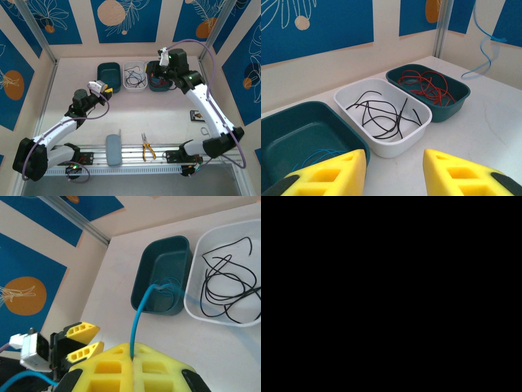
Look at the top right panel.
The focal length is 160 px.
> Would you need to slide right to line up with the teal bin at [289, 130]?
no
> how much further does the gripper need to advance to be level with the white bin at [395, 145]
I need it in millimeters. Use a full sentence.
Depth-wise, along the approach, the white bin at [395, 145] lies in front of the fingers by 160 mm.
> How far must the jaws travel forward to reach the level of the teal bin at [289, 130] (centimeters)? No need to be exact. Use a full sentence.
Along the tool axis, the teal bin at [289, 130] sits beyond the tool tip by 24 cm.
